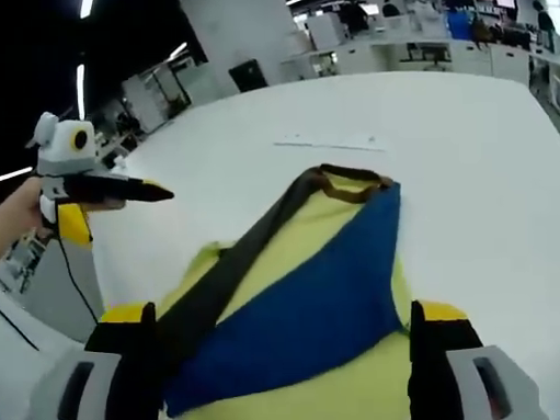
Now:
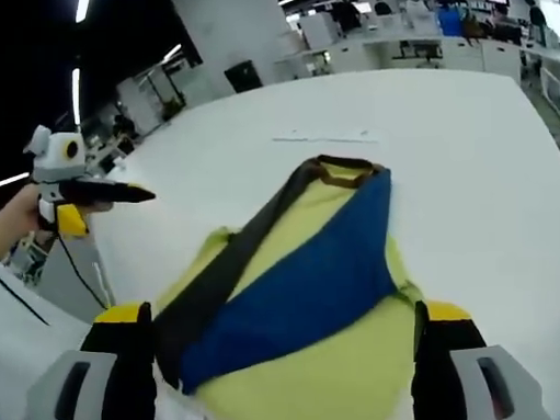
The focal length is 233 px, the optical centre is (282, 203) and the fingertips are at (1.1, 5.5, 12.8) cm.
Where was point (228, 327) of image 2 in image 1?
[223, 347]
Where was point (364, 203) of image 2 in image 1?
[370, 220]
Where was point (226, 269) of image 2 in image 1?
[220, 284]
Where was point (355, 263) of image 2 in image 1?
[358, 291]
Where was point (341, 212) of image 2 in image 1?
[345, 229]
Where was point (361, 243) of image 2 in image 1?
[365, 266]
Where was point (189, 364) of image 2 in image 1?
[178, 384]
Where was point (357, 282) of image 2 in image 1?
[359, 313]
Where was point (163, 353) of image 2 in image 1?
[162, 363]
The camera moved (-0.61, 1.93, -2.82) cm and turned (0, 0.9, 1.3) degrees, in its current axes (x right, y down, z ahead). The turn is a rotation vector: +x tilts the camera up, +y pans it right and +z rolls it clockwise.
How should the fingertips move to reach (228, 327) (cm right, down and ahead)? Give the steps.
Same point in image 1: (223, 347)
Lens distortion: too large to triangulate
Estimated depth ≈ 24.7 cm
Right of the camera ≈ -6.5 cm
Down from the camera ≈ 15.0 cm
From the fingertips = (right, down, depth) − fingertips = (-6.5, 15.0, 24.7) − (1.1, 5.5, 12.8) = (-7.6, 9.5, 11.9) cm
Is that point where the fingertips would close? no
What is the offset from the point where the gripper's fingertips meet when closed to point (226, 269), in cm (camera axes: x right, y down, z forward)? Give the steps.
Same point in image 1: (220, 284)
Lens distortion: too large to triangulate
Estimated depth ≈ 32.3 cm
Right of the camera ≈ -8.2 cm
Down from the camera ≈ 9.6 cm
From the fingertips = (right, down, depth) − fingertips = (-8.2, 9.6, 32.3) − (1.1, 5.5, 12.8) = (-9.3, 4.1, 19.5) cm
Is that point where the fingertips would close? no
